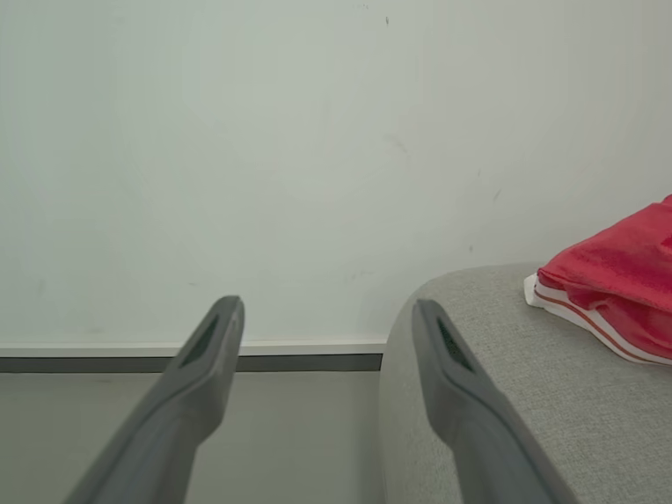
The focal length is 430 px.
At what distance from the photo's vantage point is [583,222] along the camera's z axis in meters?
0.696

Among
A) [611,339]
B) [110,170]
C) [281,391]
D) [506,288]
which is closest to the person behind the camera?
[611,339]

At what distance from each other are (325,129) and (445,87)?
18.1cm

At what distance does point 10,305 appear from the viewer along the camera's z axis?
0.782 metres

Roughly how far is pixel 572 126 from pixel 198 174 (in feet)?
1.857

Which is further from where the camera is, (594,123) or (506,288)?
(594,123)

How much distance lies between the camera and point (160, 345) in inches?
31.90

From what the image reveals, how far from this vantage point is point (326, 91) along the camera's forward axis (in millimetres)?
627

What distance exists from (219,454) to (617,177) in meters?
0.761

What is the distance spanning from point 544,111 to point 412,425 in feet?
1.652

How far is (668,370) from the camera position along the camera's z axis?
285 mm

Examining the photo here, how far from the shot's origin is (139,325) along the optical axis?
795mm

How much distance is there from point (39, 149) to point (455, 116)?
2.088 ft

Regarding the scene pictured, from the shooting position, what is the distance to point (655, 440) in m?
0.239

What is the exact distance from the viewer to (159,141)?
2.160 ft

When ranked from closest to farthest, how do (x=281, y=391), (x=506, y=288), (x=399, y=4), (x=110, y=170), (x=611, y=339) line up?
1. (x=611, y=339)
2. (x=506, y=288)
3. (x=399, y=4)
4. (x=110, y=170)
5. (x=281, y=391)

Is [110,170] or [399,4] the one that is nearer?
[399,4]

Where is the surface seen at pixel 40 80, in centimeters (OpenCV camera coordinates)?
(-43.1, -25.0, 62.6)

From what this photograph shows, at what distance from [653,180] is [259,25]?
63.0 cm

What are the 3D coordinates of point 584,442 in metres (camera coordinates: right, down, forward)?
(0.151, 0.116, 0.251)

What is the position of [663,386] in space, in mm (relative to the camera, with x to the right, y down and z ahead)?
(217, 89, 273)

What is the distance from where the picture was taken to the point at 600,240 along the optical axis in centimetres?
30.7

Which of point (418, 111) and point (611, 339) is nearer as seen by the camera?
point (611, 339)
